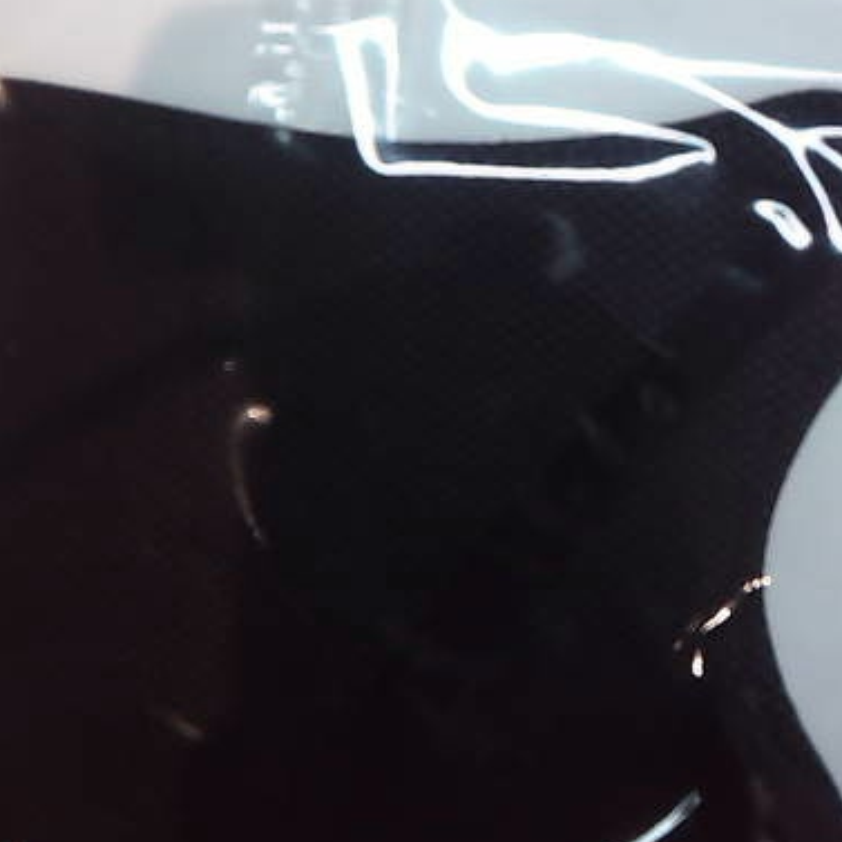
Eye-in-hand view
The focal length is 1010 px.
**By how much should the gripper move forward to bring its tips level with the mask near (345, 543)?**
0.012 m

